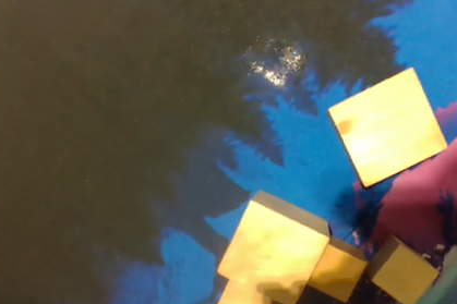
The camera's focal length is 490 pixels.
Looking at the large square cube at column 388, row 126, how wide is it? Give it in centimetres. About 5.2 centimetres
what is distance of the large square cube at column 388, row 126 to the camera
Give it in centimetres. About 27.1 centimetres
